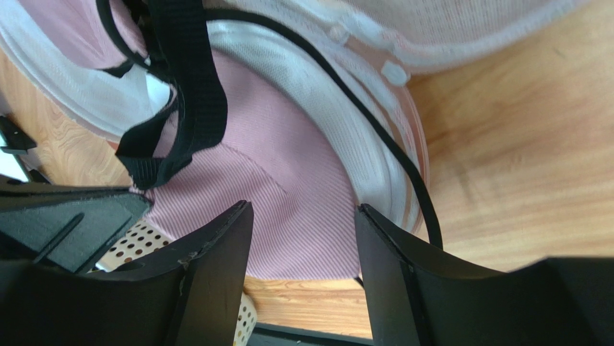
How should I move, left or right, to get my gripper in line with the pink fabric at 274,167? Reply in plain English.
To grasp the pink fabric at 274,167, the jaws have to slide left.
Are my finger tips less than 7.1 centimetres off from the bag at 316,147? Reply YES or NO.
YES
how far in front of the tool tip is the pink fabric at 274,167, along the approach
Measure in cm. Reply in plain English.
The axial distance from the jaws to the pink fabric at 274,167 is 2.3 centimetres.
